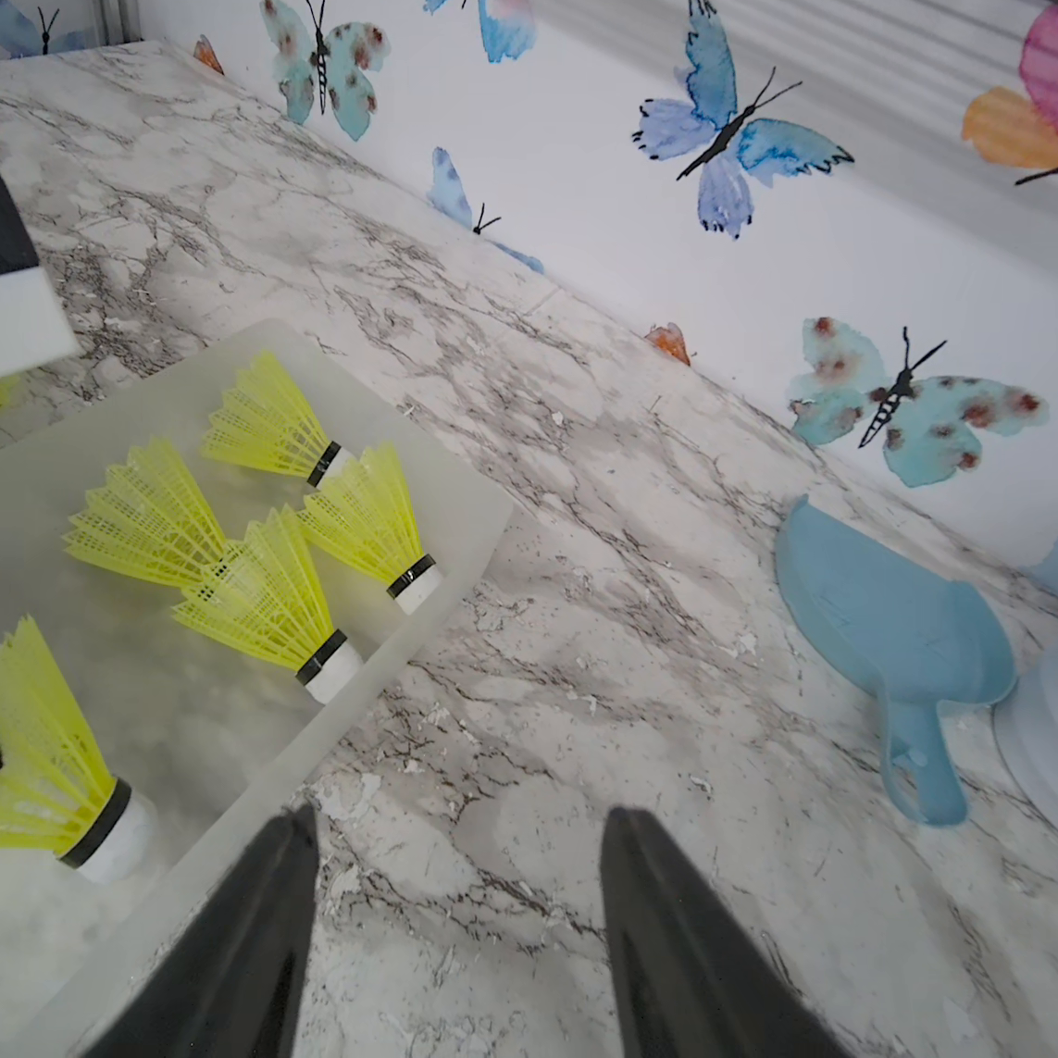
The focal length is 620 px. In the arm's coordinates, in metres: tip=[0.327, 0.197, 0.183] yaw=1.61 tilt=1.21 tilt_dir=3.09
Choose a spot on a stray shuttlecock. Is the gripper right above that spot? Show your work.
Stray shuttlecock: at (355, 516)
Where the gripper would land: (336, 995)
Error right in the image ≈ -0.016 m, ignoring height (the point only appears right of the landing spot because of the viewpoint)
Error up in the image ≈ 0.159 m
Image right, in the arm's axes = (cos(yaw), sin(yaw)) = (cos(1.61), sin(1.61)) = (-0.039, 0.999)
Image up, in the arm's axes = (-sin(yaw), cos(yaw)) = (-0.999, -0.039)
Move = error right × image right + error up × image up = -0.016 × (-0.039, 0.999) + 0.159 × (-0.999, -0.039) = (-0.158, -0.022) m
New position = tip + move = (0.327, 0.197) + (-0.158, -0.022) = (0.169, 0.175) m
Length of the move = √((-0.158)² + (-0.022)²) = 0.160 m
Lined up (within 0.02 m)? 0.160 ≥ 0.02, so no
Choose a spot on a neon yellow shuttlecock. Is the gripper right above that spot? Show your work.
Neon yellow shuttlecock: at (145, 531)
Where the gripper would land: (336, 995)
Error right in the image ≈ -0.099 m
Error up in the image ≈ 0.133 m
Image right, in the arm's axes = (cos(yaw), sin(yaw)) = (cos(1.61), sin(1.61)) = (-0.039, 0.999)
Image up, in the arm's axes = (-sin(yaw), cos(yaw)) = (-0.999, -0.039)
Move = error right × image right + error up × image up = -0.099 × (-0.039, 0.999) + 0.133 × (-0.999, -0.039) = (-0.129, -0.104) m
New position = tip + move = (0.327, 0.197) + (-0.129, -0.104) = (0.198, 0.093) m
Length of the move = √((-0.129)² + (-0.104)²) = 0.166 m
Lined up (within 0.02 m)? 0.166 ≥ 0.02, so no
